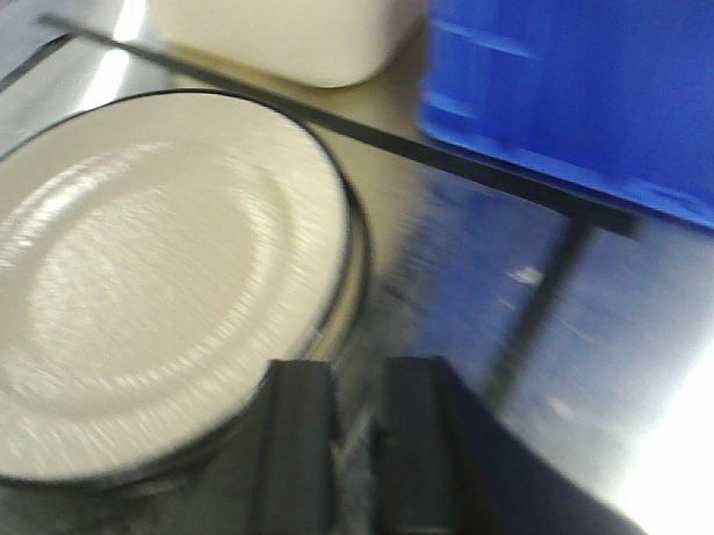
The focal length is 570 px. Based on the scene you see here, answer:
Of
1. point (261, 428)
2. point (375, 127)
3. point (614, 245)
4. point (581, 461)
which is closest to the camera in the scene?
point (261, 428)

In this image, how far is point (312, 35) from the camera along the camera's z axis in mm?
391

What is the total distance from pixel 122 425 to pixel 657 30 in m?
0.295

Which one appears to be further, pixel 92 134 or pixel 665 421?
pixel 92 134

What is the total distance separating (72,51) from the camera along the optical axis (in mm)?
521

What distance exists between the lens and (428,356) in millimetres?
298

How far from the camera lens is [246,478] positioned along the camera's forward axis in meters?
0.080

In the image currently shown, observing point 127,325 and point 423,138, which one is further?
point 423,138

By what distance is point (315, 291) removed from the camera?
10.65 inches

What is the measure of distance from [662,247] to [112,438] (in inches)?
11.58

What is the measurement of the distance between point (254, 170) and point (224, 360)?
0.377 ft

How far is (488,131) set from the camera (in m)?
0.356

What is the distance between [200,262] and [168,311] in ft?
0.102

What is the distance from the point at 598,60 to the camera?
11.49 inches

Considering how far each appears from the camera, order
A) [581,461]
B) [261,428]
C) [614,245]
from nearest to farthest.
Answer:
1. [261,428]
2. [581,461]
3. [614,245]

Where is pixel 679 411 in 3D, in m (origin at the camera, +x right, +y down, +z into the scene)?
(0.151, 0.067, 0.276)

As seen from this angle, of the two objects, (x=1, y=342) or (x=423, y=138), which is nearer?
(x=1, y=342)

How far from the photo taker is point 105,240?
321 millimetres

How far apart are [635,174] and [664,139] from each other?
0.030 meters

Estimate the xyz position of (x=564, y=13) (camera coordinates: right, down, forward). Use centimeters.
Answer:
(10.2, -12.5, 28.2)

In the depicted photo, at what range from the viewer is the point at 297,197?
1.001 feet

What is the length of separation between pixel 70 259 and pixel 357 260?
160 millimetres

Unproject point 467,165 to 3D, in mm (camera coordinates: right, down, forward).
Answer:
(70, -65, 364)
